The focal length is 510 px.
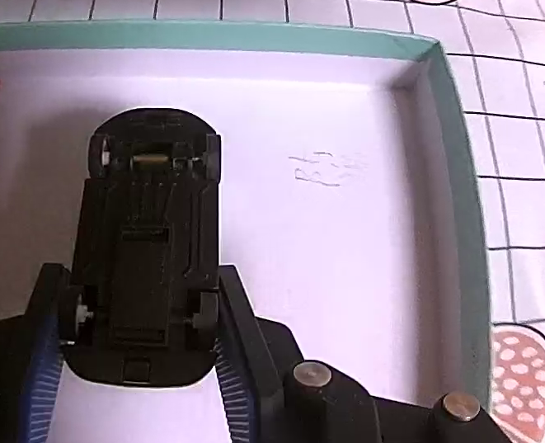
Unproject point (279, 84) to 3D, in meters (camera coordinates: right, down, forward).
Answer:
(0.003, -0.051, 0.188)

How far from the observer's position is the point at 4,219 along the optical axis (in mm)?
161

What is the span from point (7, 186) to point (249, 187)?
8.7 cm

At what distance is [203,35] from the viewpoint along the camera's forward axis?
17.4 cm

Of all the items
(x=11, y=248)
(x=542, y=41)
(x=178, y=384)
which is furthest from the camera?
(x=542, y=41)

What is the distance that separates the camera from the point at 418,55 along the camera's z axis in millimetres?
191

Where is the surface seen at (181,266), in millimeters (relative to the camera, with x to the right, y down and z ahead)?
(-21, 10, 116)

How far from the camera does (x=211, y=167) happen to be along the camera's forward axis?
0.135 meters

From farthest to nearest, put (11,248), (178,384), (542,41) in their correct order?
(542,41)
(11,248)
(178,384)

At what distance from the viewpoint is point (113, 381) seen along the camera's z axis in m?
0.106

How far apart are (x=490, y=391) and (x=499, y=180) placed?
0.285 feet

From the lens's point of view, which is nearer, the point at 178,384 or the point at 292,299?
the point at 178,384

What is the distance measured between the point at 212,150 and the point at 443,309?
0.101 metres

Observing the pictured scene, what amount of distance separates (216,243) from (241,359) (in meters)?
0.037

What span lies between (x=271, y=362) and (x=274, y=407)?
0.035ft

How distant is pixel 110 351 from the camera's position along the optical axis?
0.344ft

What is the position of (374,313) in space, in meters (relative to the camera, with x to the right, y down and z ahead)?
(0.036, 0.032, 0.170)

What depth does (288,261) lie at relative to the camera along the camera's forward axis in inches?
6.68

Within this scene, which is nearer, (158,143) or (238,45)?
(158,143)

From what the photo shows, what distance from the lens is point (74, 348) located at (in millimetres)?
103

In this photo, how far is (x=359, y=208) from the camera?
0.181m

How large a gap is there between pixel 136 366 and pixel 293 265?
0.245 feet
